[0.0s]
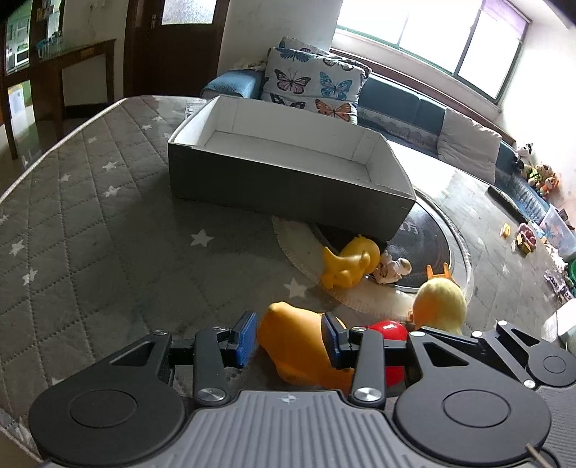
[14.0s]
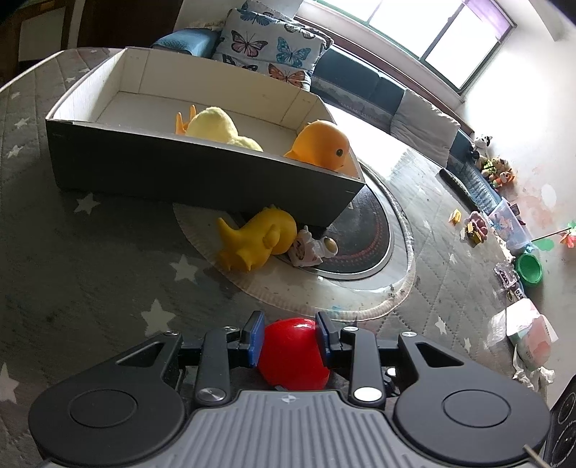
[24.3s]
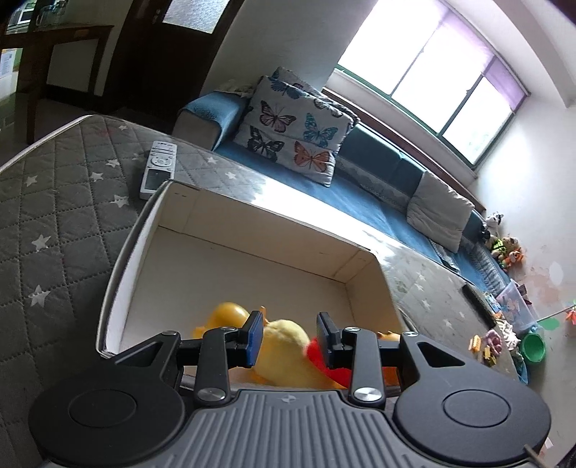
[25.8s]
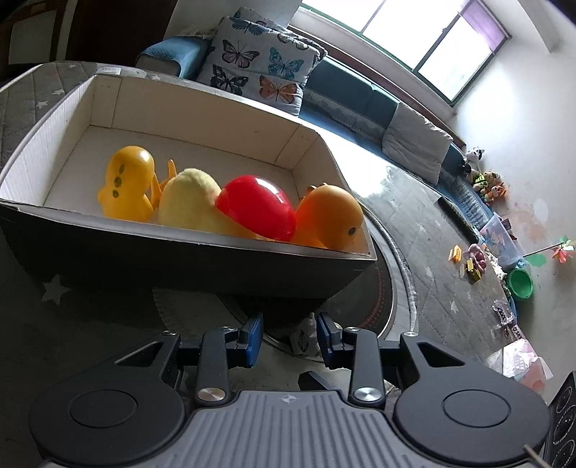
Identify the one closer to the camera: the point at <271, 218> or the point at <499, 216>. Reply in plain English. the point at <271, 218>
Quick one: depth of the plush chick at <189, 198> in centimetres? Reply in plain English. About 16.3 cm from the camera.
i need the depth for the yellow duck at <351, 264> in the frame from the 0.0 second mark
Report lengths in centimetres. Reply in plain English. Around 23.1 cm.
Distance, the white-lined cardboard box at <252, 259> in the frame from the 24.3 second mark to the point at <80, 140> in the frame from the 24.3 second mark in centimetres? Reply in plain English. It's about 37.4 cm.
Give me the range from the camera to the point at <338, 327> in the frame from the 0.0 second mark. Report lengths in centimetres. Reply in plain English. I'd estimate 11.5 cm.
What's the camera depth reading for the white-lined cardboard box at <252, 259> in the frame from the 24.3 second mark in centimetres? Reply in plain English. 32.5 cm or so.
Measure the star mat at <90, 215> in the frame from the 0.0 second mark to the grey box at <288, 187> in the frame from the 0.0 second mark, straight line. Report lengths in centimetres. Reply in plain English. About 23.1 cm apart.
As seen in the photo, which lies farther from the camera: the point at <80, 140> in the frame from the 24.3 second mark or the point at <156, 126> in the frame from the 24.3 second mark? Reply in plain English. The point at <156, 126> in the frame from the 24.3 second mark is farther.
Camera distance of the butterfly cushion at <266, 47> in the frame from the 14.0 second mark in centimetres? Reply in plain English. Its depth is about 117.7 cm.
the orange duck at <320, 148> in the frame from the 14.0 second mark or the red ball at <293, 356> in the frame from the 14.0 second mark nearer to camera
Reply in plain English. Closer: the red ball
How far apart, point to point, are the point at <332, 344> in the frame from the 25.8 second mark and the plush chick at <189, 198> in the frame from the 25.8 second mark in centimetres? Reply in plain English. It's about 12.4 cm.
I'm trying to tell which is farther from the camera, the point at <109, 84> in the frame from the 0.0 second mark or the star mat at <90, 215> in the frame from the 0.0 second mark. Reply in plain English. The point at <109, 84> in the frame from the 0.0 second mark.
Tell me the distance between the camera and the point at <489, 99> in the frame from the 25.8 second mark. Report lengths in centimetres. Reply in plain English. Close to 184.9 cm.
